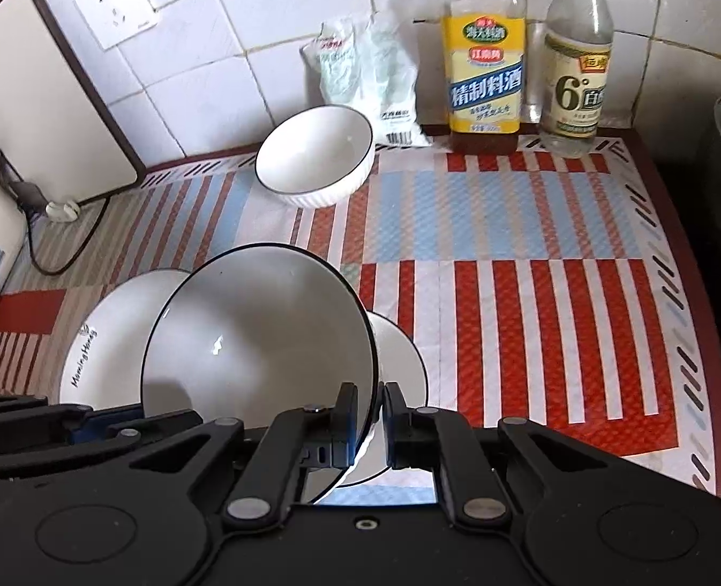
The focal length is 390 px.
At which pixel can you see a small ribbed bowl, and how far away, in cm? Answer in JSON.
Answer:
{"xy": [314, 152], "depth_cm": 39.3}

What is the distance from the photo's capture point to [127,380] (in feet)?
1.04

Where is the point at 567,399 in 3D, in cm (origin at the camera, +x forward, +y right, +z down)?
(25.7, 15.2, 7.7)

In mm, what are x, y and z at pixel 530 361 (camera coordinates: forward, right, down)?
(278, 128, 51)

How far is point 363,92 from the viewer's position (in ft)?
1.21

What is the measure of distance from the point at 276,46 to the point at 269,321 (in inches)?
13.34

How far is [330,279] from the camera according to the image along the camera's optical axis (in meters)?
0.15

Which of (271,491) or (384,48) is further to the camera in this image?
(384,48)

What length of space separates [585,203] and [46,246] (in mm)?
754

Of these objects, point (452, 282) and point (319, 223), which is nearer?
point (452, 282)

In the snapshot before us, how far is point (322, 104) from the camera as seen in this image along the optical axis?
16.97 inches

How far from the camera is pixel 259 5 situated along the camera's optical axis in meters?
0.32

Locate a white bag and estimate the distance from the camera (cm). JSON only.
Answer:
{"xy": [367, 72], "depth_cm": 36.1}

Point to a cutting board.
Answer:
[35,99]

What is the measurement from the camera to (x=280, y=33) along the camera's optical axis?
350mm

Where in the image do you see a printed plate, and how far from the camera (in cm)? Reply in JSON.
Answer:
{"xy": [105, 340], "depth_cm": 33.3}

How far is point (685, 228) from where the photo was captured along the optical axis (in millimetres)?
310

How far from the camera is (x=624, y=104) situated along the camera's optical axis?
357 mm

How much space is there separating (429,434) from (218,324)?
0.391 feet

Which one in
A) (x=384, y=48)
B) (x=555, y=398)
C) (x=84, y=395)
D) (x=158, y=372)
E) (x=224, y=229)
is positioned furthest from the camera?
(x=224, y=229)

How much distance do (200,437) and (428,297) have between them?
259mm
